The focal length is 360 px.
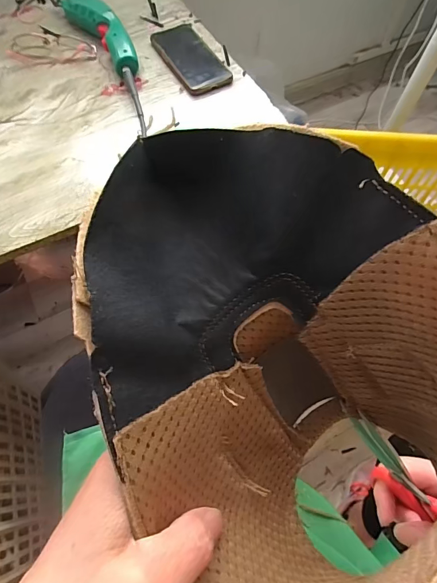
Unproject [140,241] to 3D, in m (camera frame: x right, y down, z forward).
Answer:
(-0.040, -0.026, 0.186)

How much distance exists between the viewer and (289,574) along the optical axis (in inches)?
7.11

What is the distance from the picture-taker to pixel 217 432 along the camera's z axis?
180 millimetres

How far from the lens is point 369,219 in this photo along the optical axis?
0.528 ft

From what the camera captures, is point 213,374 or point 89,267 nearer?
point 89,267

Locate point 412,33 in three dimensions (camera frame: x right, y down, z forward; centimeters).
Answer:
(63.7, -84.8, 118.4)

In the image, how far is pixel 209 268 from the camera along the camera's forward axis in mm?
198

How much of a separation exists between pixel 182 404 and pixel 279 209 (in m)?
0.103

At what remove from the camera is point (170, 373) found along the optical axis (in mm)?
167

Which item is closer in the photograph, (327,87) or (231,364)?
(231,364)

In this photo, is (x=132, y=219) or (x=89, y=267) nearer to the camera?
(x=89, y=267)

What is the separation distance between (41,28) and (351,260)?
0.751m

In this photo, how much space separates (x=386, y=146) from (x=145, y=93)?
51.5cm

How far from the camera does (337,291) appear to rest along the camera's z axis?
0.570 ft

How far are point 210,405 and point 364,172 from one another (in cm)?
12.8

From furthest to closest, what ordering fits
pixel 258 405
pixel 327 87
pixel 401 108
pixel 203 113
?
pixel 327 87 > pixel 401 108 > pixel 203 113 > pixel 258 405

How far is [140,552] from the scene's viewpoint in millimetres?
130

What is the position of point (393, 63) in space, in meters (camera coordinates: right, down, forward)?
(0.625, -0.813, 1.284)

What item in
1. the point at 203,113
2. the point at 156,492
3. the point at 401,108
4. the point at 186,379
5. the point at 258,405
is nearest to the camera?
the point at 156,492

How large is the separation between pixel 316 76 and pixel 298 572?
1636 mm

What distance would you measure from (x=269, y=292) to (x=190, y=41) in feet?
1.950

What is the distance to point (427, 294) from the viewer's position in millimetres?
151

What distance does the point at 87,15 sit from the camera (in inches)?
23.82
